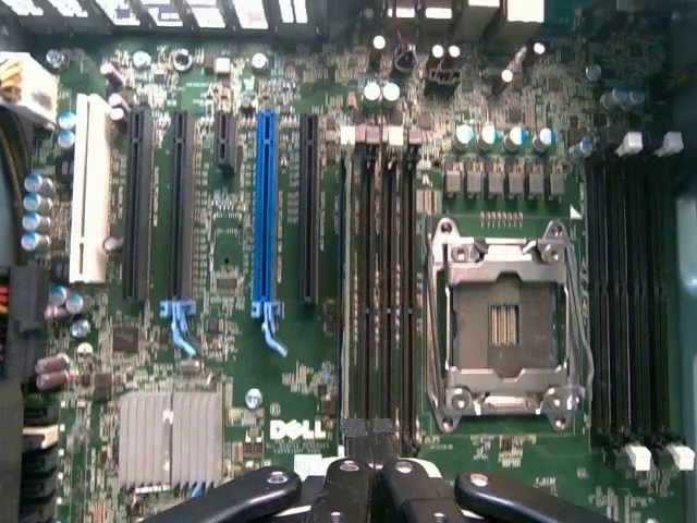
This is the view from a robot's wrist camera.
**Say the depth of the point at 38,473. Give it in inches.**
around 8 in

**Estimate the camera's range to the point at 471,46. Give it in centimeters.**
around 22 cm

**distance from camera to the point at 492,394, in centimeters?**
around 21 cm

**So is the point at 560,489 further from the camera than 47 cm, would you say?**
no

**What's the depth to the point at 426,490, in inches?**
around 3 in

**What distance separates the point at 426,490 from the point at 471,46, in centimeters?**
around 21 cm

